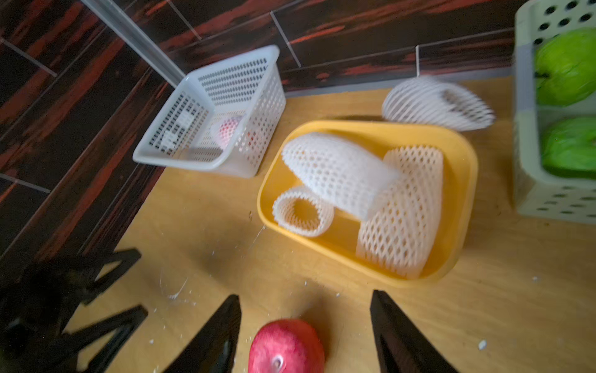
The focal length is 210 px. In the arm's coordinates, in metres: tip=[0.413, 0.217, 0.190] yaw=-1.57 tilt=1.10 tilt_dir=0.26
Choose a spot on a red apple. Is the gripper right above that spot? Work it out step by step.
Red apple: at (286, 348)
Going straight down, the gripper lands at: (373, 320)
Error right in the image ≈ -0.073 m
Error up in the image ≈ -0.024 m
Image right, in the arm's axes = (cos(yaw), sin(yaw)) = (cos(-1.57), sin(-1.57)) = (0.001, -1.000)
Image up, in the arm's axes = (-sin(yaw), cos(yaw)) = (1.000, 0.001)
Move = error right × image right + error up × image up = -0.073 × (0.001, -1.000) + (-0.024) × (1.000, 0.001) = (-0.024, 0.073) m
Target = tip + move = (0.413, 0.217) + (-0.024, 0.073) = (0.389, 0.290) m
Distance to move = √((-0.024)² + 0.073²) = 0.077 m
Lined up (within 0.02 m)? 0.077 ≥ 0.02, so no
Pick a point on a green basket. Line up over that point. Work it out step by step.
Green basket: at (537, 188)
Going straight down, the gripper lands at: (373, 320)
Error right in the image ≈ 0.154 m
Error up in the image ≈ 0.082 m
Image right, in the arm's axes = (cos(yaw), sin(yaw)) = (cos(-1.57), sin(-1.57)) = (0.001, -1.000)
Image up, in the arm's axes = (-sin(yaw), cos(yaw)) = (1.000, 0.001)
Move = error right × image right + error up × image up = 0.154 × (0.001, -1.000) + 0.082 × (1.000, 0.001) = (0.082, -0.154) m
Target = tip + move = (0.413, 0.217) + (0.082, -0.154) = (0.495, 0.063) m
Distance to move = √(0.082² + (-0.154)²) = 0.174 m
Lined up before moving (within 0.02 m)? 0.174 ≥ 0.02, so no
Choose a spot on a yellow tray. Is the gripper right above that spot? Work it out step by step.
Yellow tray: at (379, 137)
Going straight down, the gripper lands at: (373, 320)
Error right in the image ≈ 0.050 m
Error up in the image ≈ 0.189 m
Image right, in the arm's axes = (cos(yaw), sin(yaw)) = (cos(-1.57), sin(-1.57)) = (0.001, -1.000)
Image up, in the arm's axes = (-sin(yaw), cos(yaw)) = (1.000, 0.001)
Move = error right × image right + error up × image up = 0.050 × (0.001, -1.000) + 0.189 × (1.000, 0.001) = (0.189, -0.050) m
Target = tip + move = (0.413, 0.217) + (0.189, -0.050) = (0.602, 0.167) m
Distance to move = √(0.189² + (-0.050)²) = 0.196 m
Lined up (within 0.02 m)? 0.196 ≥ 0.02, so no
